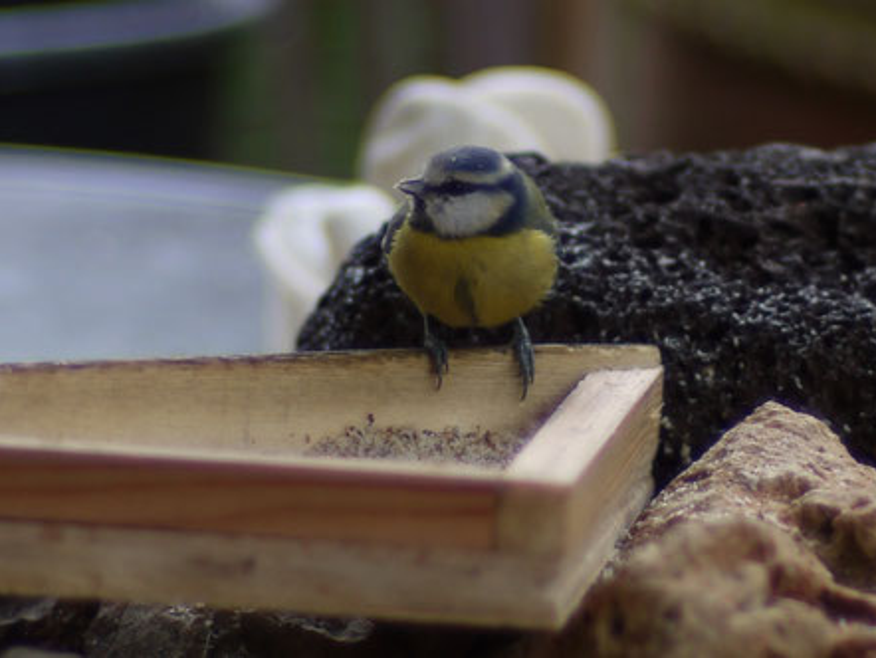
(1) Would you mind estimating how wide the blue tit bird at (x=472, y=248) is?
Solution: 44 mm
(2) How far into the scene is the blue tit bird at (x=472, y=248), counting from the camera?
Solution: 566 mm
